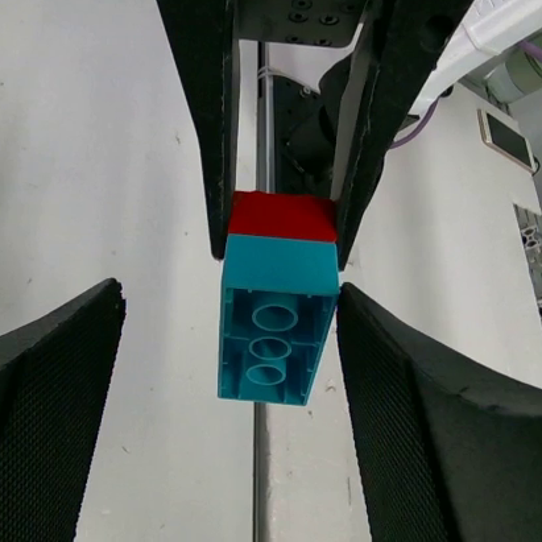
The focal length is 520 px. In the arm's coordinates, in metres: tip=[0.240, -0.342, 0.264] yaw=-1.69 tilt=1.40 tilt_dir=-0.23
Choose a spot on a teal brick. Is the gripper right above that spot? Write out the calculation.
Teal brick: pixel (276, 331)
Where the gripper would land: (226, 290)
Error right in the image ≈ 0.013 m
Error up in the image ≈ -0.011 m
Image right, in the arm's axes = (cos(yaw), sin(yaw)) = (cos(-1.69), sin(-1.69)) = (-0.119, -0.993)
Image up, in the arm's axes = (-sin(yaw), cos(yaw)) = (0.993, -0.119)
Move = error right × image right + error up × image up = 0.013 × (-0.119, -0.993) + (-0.011) × (0.993, -0.119) = (-0.012, -0.012) m
New position = tip + move = (0.240, -0.342) + (-0.012, -0.012) = (0.228, -0.354) m
Distance to move = √((-0.012)² + (-0.012)²) = 0.017 m
Lined up (within 0.02 m)? 0.017 < 0.02, so yes
